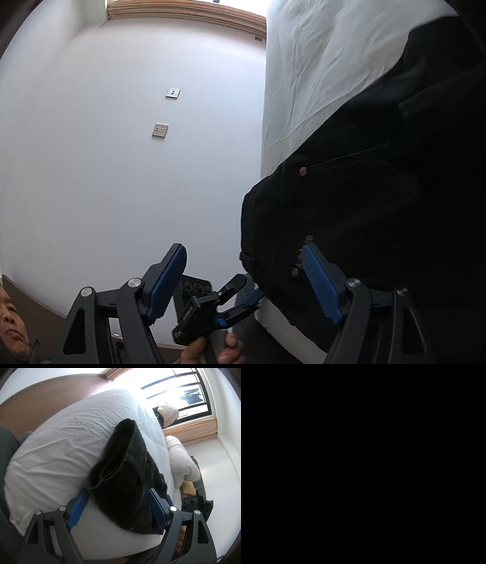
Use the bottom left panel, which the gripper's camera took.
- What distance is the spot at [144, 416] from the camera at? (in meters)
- 0.535 m.
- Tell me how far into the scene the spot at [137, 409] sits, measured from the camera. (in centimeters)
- 44.1 cm.
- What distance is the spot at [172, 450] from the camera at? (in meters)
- 1.415 m.
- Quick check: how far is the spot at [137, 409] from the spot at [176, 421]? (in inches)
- 106.3 in.
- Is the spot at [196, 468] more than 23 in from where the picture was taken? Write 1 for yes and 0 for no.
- 1
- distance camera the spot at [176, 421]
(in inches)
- 88.7 in.
